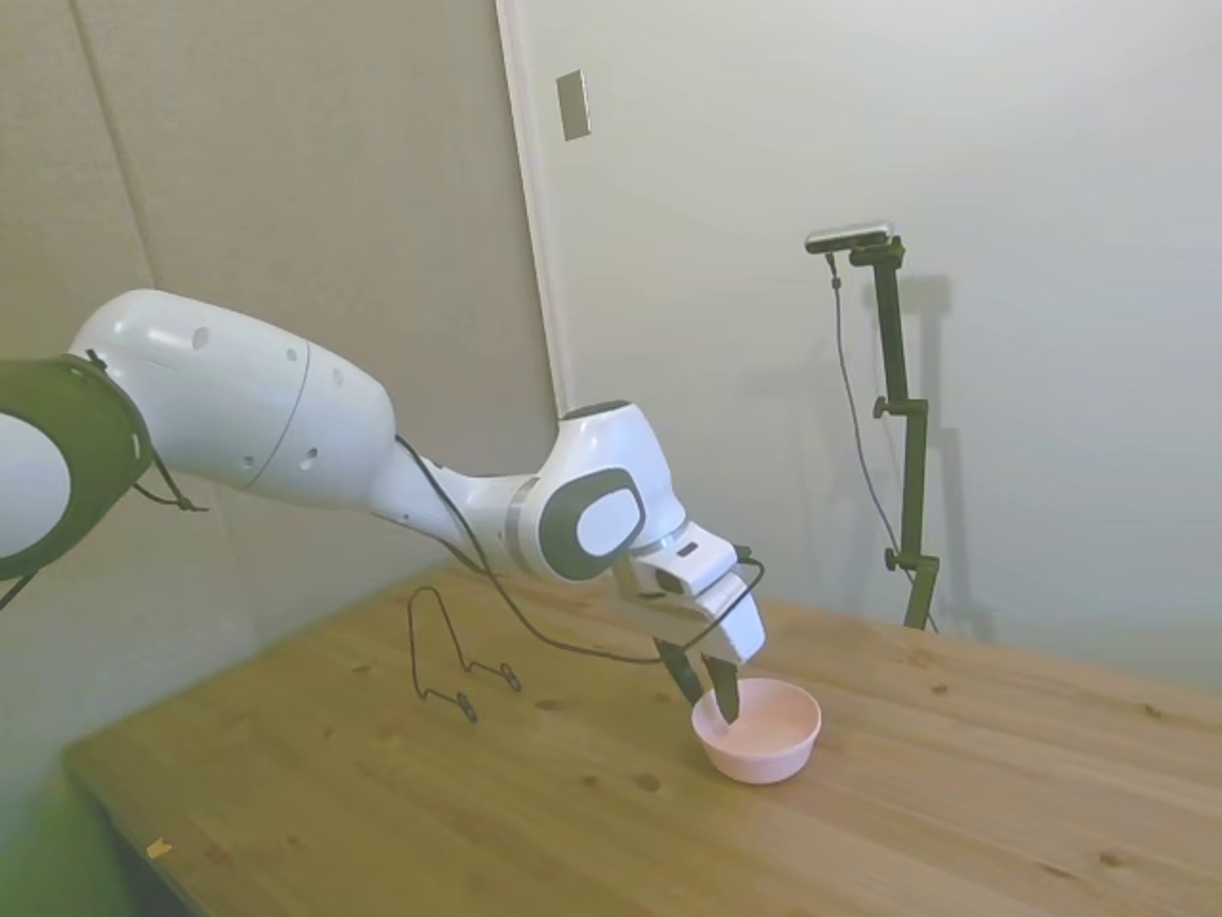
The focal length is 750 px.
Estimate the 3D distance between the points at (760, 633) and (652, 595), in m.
0.11
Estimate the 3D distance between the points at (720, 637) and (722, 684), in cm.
7.9
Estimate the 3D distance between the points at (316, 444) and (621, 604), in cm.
41.9
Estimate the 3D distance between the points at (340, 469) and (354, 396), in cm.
4.8
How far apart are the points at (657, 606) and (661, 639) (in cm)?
5.6
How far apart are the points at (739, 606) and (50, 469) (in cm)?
50.7
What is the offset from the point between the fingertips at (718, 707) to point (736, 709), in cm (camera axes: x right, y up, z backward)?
1.1, 1.1, 4.0
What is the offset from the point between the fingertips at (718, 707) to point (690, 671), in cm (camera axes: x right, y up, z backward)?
-2.8, 3.3, -1.7
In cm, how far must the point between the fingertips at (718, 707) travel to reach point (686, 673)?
4.7
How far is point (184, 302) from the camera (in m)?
0.44
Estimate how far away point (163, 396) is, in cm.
42.0
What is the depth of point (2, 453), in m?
0.33
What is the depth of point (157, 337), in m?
0.42
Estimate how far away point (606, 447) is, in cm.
65.4
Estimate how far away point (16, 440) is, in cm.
33.6
